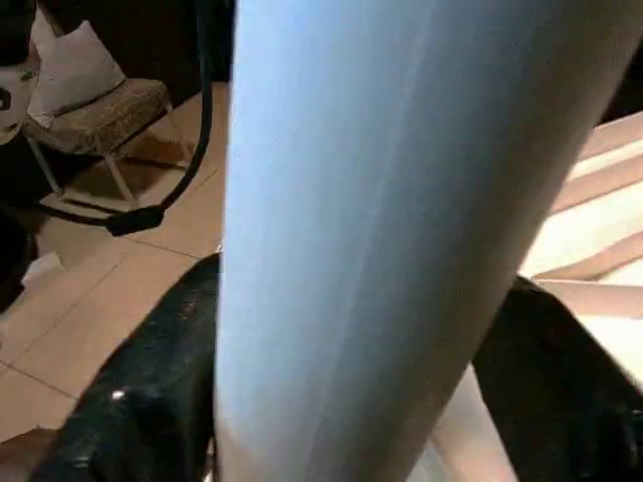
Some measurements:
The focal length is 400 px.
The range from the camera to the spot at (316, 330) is 5.4 cm.
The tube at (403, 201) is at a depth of 4.4 cm.
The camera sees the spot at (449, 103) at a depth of 3.8 cm.
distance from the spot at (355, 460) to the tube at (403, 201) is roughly 4.8 cm
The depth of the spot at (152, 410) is 6.0 cm.
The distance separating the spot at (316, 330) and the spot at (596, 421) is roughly 4.6 cm.
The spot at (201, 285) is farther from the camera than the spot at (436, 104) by 4.3 cm.
